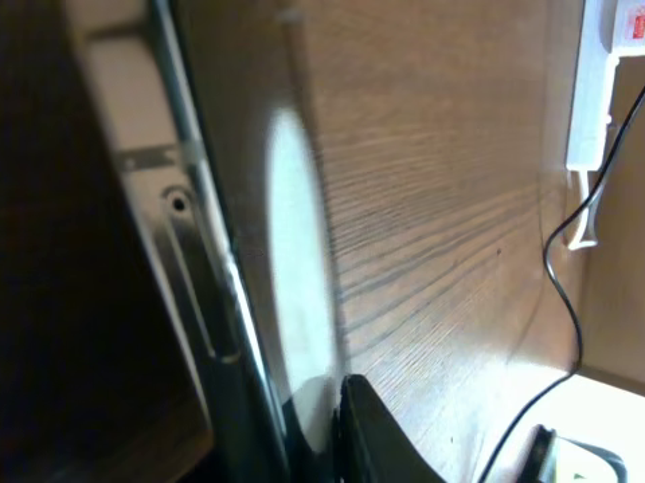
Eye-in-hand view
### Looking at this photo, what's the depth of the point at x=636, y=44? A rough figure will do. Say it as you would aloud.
three hundred sixty-one millimetres

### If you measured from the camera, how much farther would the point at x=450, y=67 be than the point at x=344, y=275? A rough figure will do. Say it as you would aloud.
forty-five millimetres

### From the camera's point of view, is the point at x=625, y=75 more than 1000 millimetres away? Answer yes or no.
no

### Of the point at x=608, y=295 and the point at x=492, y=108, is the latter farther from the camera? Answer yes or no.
no

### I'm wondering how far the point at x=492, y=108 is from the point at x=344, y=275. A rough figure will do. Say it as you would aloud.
one hundred forty-nine millimetres

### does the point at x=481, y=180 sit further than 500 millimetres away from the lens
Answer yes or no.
no

